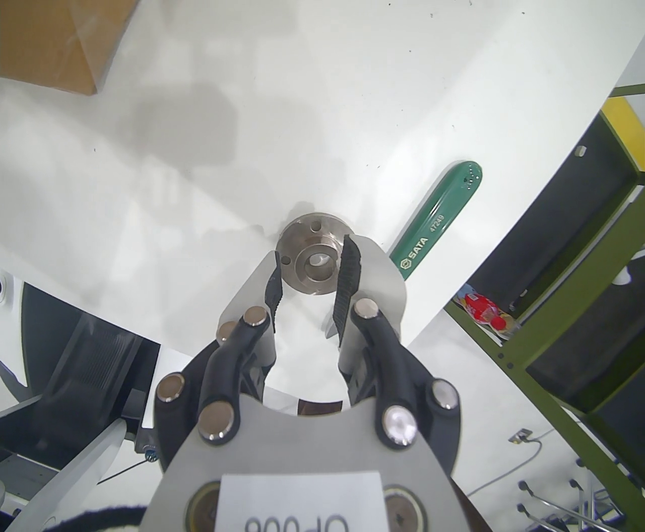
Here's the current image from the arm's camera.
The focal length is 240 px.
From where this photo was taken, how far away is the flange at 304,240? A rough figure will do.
Somewhere near 14 cm.
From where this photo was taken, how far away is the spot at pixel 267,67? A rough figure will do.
Somewhere near 13 cm.
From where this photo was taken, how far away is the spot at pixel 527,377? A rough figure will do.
Somewhere near 40 cm.
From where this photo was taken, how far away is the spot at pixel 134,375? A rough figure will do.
Somewhere near 60 cm.
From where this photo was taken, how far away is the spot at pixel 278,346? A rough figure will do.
Somewhere near 19 cm.
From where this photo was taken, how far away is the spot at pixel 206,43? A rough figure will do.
Somewhere near 12 cm.
